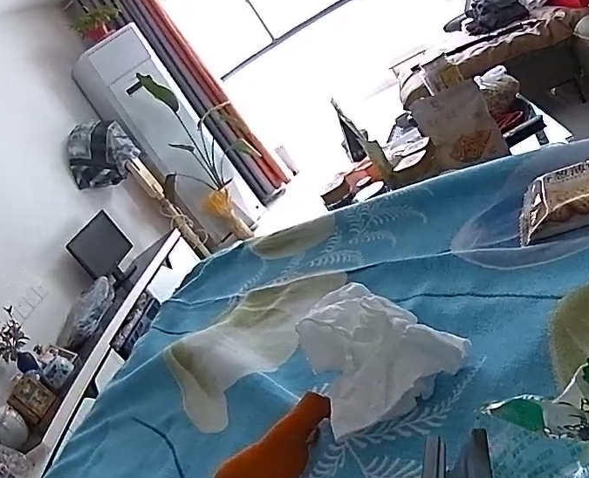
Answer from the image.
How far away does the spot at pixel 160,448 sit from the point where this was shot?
Maybe 0.32 metres.
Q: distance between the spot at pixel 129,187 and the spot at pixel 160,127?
Looks like 0.44 metres.
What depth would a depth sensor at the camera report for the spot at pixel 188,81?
Roughly 3.77 metres from the viewpoint.
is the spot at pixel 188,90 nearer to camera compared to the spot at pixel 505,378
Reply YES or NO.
NO.
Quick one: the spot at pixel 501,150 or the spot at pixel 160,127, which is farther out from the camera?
That's the spot at pixel 160,127.
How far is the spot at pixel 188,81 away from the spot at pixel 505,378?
3.88 metres
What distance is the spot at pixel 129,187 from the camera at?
About 3.55 metres.
